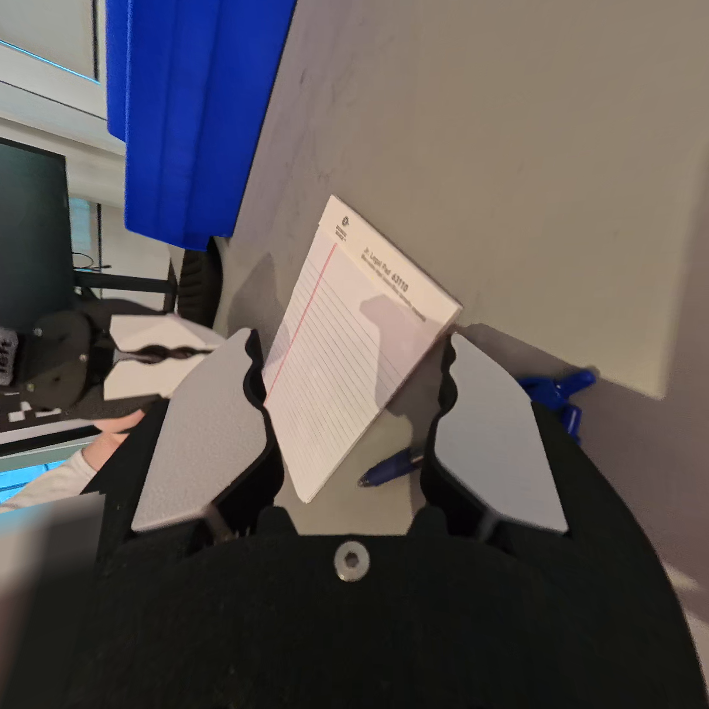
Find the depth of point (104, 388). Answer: 21.2 cm.
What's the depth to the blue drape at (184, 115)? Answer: 24.3 cm.
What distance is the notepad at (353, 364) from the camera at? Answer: 19.9 cm.
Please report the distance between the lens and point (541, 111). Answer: 11.2 cm.
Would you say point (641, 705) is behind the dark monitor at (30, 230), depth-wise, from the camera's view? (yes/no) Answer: No.
